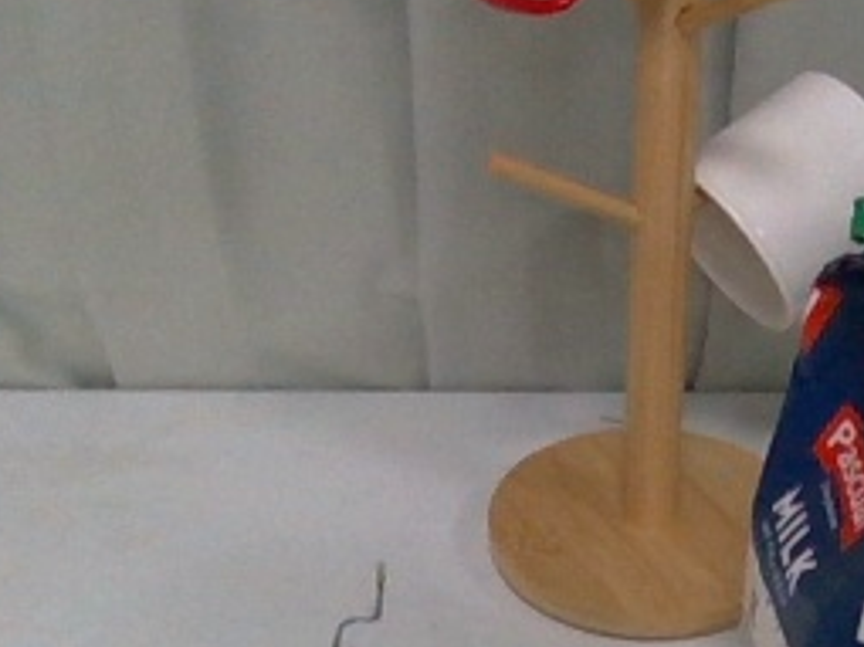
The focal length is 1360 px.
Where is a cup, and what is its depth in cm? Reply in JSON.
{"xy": [784, 177], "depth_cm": 46.5}
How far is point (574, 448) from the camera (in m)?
0.571
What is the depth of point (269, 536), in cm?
54.5
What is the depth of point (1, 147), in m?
0.551
